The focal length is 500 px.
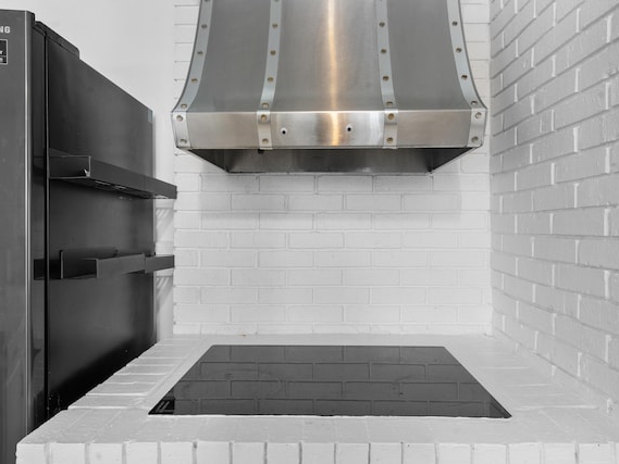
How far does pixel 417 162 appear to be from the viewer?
1885 millimetres

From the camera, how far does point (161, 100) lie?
6.62 ft

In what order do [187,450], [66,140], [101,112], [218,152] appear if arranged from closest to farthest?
[187,450]
[66,140]
[101,112]
[218,152]

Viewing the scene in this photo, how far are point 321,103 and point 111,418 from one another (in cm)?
94

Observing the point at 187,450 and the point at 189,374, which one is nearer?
the point at 187,450

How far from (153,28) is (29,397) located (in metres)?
1.49

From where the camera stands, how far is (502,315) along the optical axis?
184 cm

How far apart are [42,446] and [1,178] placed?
572 millimetres

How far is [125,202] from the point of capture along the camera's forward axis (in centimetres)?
168

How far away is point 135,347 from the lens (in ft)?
5.87

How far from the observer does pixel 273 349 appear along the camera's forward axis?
5.73ft

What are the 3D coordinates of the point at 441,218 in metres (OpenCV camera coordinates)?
(0.52, -0.05, 1.95)

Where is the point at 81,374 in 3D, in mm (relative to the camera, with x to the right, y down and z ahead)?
(-616, 384, 1352)

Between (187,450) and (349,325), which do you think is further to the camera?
(349,325)

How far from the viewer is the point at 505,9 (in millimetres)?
1754

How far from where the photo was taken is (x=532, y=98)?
5.00 ft

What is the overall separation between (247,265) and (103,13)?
117cm

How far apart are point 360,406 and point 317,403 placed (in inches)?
4.2

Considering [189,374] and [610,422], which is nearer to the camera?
[610,422]

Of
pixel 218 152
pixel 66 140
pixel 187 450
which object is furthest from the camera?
pixel 218 152

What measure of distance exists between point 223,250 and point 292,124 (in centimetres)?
78

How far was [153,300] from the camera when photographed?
199 centimetres

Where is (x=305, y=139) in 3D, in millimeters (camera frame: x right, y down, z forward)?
(-12, -250, 1340)
